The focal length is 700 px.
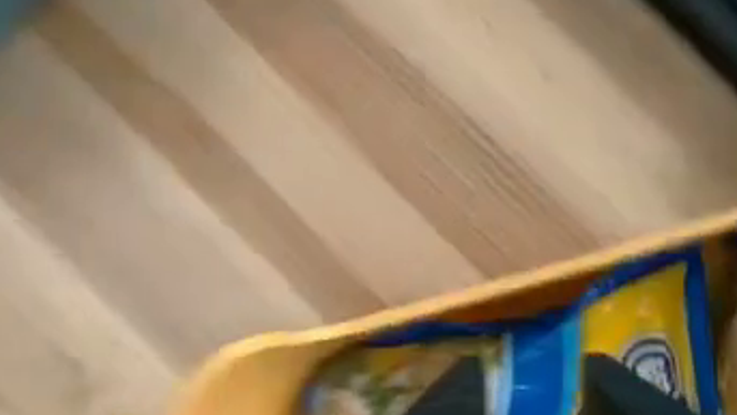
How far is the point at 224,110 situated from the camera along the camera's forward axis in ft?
0.75

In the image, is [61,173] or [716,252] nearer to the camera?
[716,252]

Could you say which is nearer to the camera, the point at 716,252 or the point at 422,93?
the point at 716,252

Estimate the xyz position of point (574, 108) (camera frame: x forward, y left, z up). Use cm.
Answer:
(21.8, -6.6, 3.2)

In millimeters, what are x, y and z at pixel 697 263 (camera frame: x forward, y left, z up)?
(177, -89, -15)

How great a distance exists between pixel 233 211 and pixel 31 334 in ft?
0.24

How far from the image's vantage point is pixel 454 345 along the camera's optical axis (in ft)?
0.58

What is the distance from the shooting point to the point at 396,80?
0.22 meters

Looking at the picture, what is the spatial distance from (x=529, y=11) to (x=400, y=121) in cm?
5.4

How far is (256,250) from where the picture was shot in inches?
8.81

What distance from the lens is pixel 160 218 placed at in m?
0.23

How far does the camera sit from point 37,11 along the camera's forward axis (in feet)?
0.78

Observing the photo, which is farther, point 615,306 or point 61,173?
point 61,173

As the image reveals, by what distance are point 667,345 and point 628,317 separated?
14 millimetres

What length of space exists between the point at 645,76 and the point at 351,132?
0.313 ft

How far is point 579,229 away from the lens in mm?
213

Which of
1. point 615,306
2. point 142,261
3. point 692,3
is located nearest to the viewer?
point 615,306

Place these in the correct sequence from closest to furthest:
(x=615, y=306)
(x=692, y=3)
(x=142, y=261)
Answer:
(x=615, y=306) → (x=692, y=3) → (x=142, y=261)

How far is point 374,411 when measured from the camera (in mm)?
176

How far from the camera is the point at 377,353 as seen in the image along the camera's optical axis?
0.604ft

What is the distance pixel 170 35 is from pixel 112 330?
0.09 meters

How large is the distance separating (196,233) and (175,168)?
0.02 m

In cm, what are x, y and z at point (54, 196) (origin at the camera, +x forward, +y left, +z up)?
(23.2, 9.5, 0.3)
